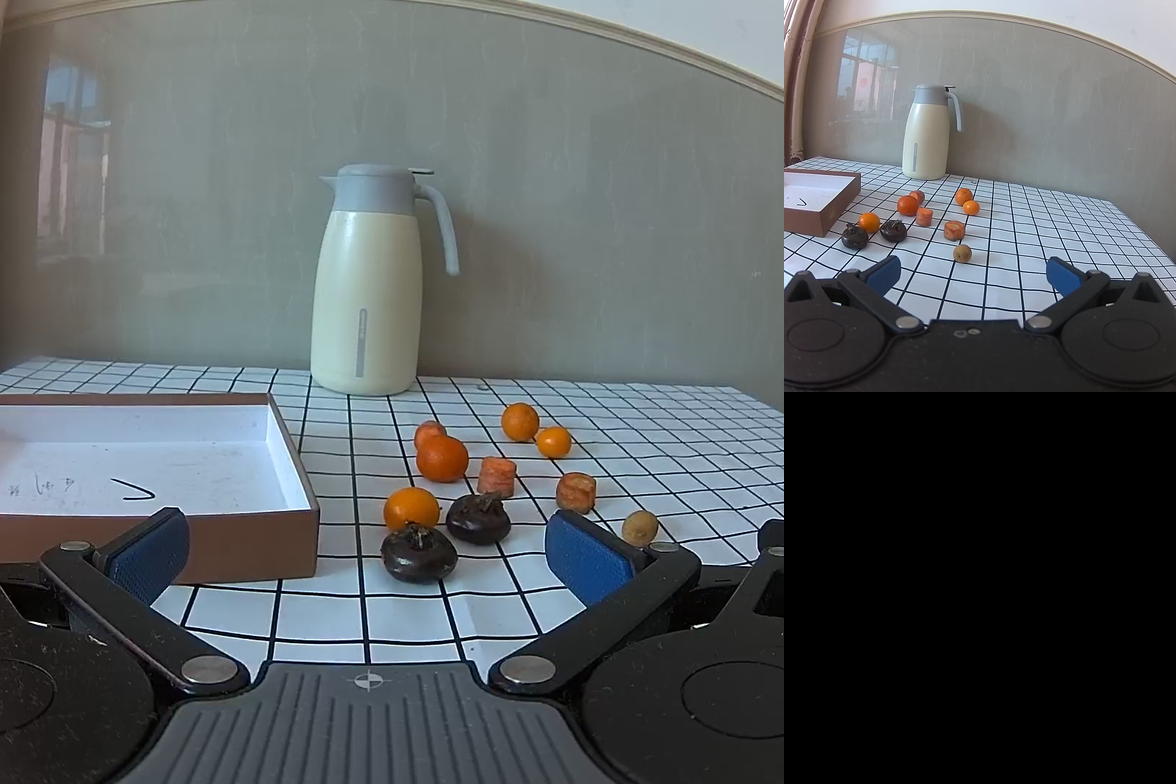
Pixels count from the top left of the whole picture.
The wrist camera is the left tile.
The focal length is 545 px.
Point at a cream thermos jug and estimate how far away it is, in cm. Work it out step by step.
Position in the image: (370, 288)
Edges: (378, 396), (395, 167)
Apparent span = sqrt((395 - 378)^2 + (396 - 167)^2) = 230 px
Real span: about 27.4 cm
Depth = focal length * real span / apparent span = 545 * 27.4 / 230 = 64.9 cm
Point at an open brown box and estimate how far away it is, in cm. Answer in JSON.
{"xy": [73, 462], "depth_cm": 41.1}
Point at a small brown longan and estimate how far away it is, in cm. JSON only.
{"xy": [640, 525], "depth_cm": 34.1}
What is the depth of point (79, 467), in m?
0.402
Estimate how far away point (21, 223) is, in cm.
69.2
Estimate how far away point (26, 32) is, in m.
0.610
